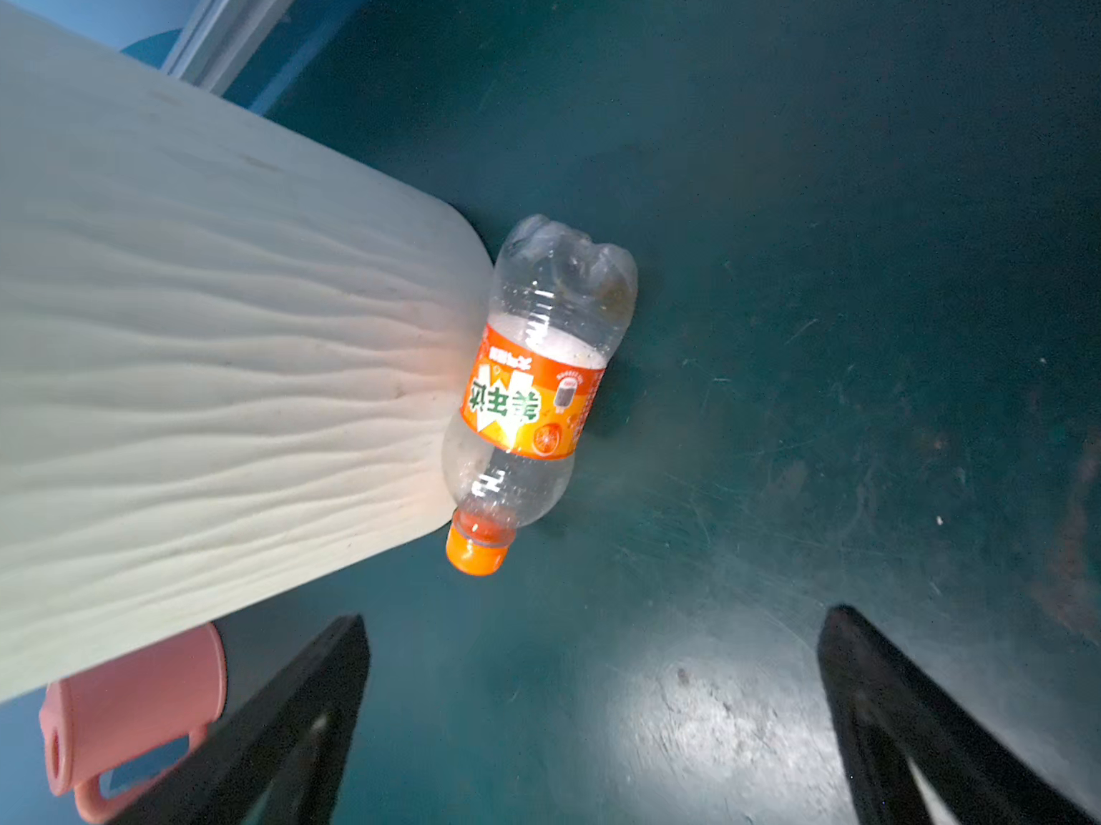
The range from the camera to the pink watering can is 17.6 inches.
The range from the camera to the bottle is 7.4 inches.
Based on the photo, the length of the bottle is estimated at 6.1 inches.
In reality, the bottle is 2.0 inches wide.
